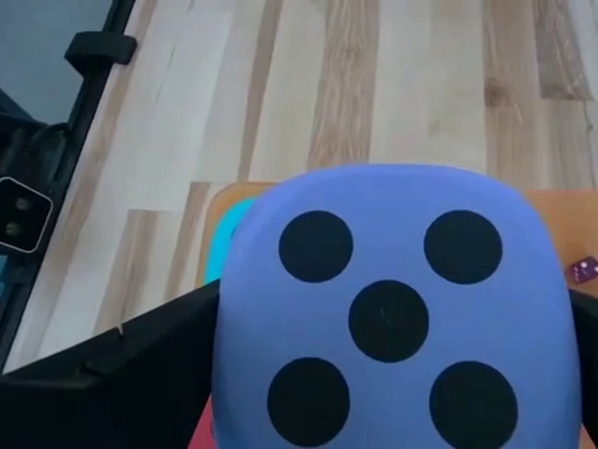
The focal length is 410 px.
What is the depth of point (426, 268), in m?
0.08
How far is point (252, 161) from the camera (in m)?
0.31
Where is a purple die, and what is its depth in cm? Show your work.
Pixel: (394, 347)
Endpoints: (219, 307), (569, 307)
Apparent size = 569 − 219 = 350 px
Actual size ≈ 7.4 cm
Distance = focal length × actual size ÷ apparent size = 410 × 7.4 ÷ 350 = 8.7 cm
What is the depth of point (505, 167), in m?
0.30
